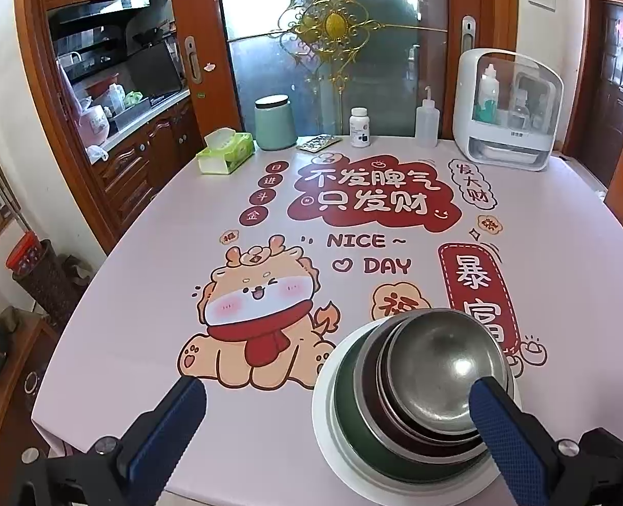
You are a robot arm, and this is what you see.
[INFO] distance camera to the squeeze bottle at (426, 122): 72.7cm
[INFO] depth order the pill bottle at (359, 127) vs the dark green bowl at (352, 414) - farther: The pill bottle
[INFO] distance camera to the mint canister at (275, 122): 77.3cm
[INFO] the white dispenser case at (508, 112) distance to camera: 59.9cm
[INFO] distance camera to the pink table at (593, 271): 39.4cm
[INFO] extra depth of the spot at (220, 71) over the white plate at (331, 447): 53.1cm
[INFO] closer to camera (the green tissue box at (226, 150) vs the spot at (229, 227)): The spot at (229, 227)
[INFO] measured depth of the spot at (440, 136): 81.7cm
